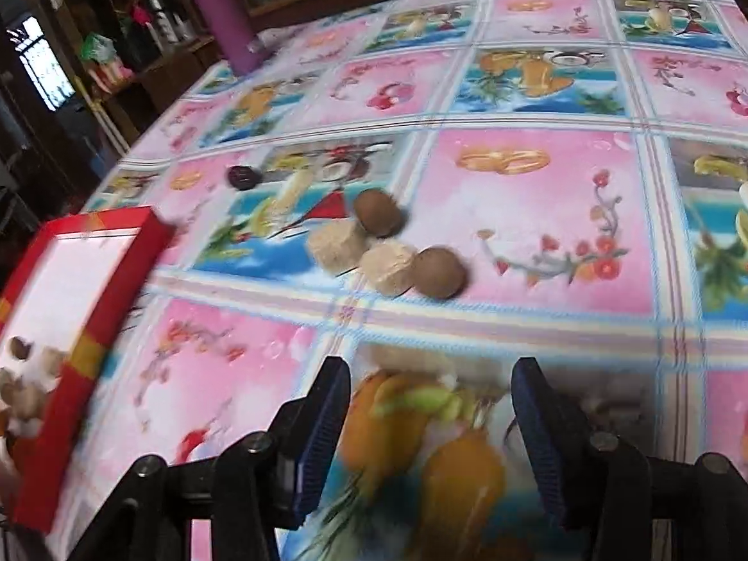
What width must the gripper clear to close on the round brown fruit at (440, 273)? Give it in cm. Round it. approximately 2 cm
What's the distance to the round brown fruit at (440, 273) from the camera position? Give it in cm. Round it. approximately 16 cm
